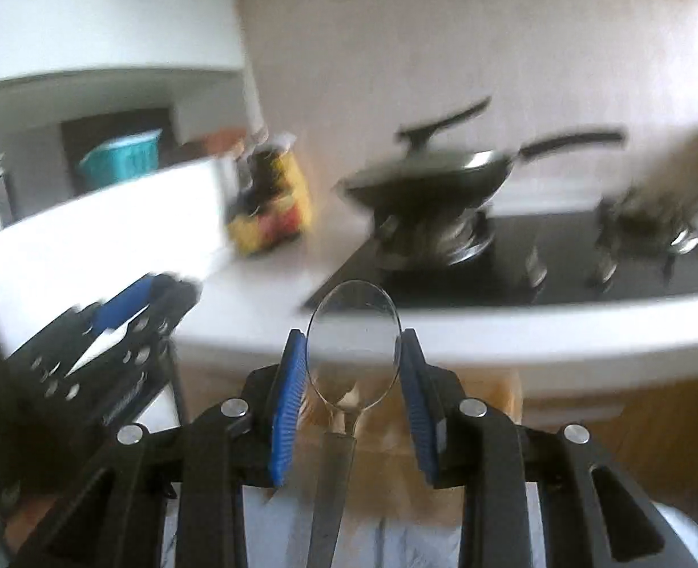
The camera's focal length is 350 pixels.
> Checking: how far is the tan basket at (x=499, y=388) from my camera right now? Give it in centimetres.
23.6 centimetres
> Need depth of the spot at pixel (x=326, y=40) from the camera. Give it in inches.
29.6 inches
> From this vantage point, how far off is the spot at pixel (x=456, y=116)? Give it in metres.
0.504 metres
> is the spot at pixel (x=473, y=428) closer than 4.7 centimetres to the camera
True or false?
False
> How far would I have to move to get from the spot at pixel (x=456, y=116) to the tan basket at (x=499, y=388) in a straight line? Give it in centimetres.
44.4 centimetres
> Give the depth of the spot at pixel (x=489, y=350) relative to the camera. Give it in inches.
12.8 inches
